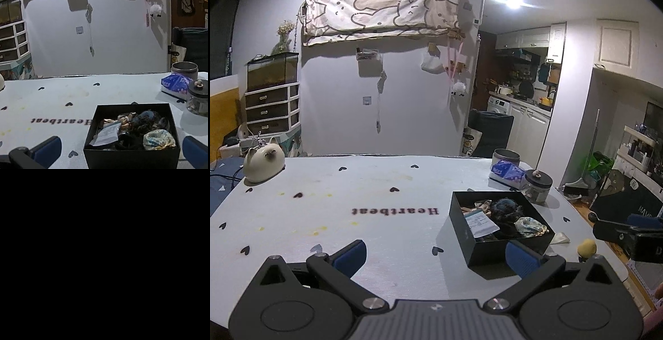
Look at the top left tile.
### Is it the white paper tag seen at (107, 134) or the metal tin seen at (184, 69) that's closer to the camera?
The white paper tag.

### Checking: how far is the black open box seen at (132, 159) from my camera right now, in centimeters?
35 cm.

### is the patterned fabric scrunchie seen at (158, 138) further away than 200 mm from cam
Yes.

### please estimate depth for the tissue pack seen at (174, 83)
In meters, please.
0.62 m.

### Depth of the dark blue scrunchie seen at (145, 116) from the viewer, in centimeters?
45 cm.

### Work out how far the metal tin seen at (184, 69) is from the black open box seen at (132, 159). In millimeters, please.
516 mm.

